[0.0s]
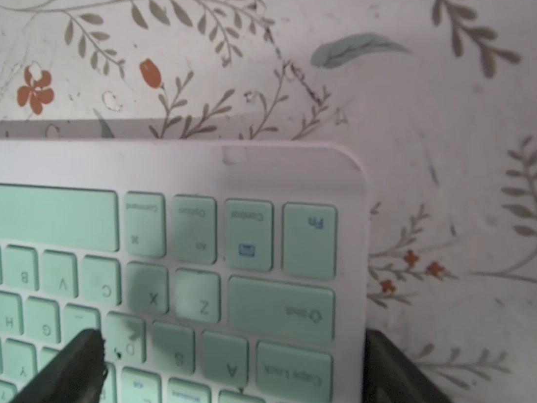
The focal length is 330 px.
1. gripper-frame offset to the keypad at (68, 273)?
5.7 centimeters left, 0.5 centimeters up and 2.3 centimeters forward
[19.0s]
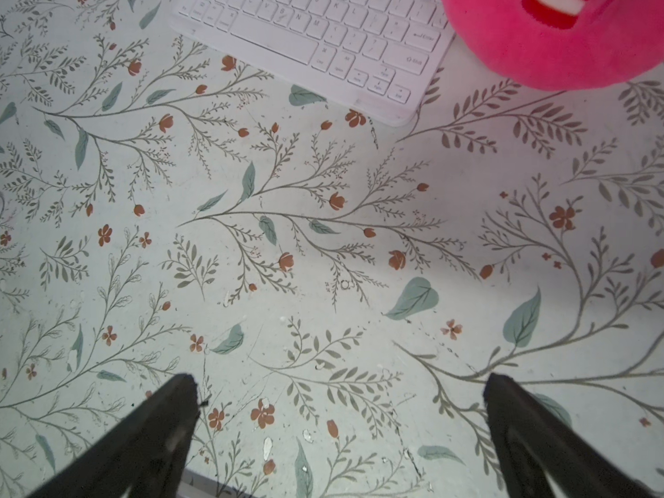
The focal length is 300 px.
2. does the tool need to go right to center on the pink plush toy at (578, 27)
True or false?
True
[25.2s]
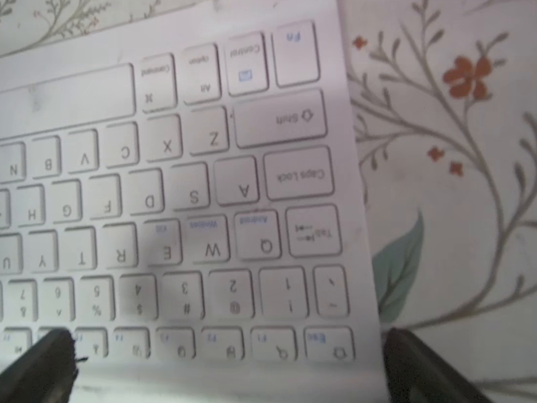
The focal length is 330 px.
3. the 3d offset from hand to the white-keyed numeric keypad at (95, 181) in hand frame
5.4 centimeters left, 2.4 centimeters up and 5.0 centimeters forward
